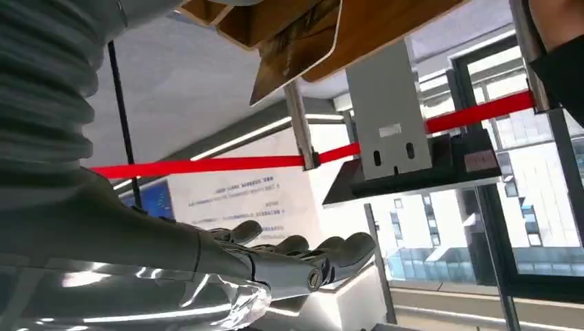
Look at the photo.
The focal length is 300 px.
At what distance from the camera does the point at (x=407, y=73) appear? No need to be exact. approx. 89 cm
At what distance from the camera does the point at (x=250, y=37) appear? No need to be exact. approx. 16 cm
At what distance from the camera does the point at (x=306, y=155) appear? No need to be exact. approx. 135 cm
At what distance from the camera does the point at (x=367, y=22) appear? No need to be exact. approx. 14 cm
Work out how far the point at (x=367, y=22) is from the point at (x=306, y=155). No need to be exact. approx. 121 cm
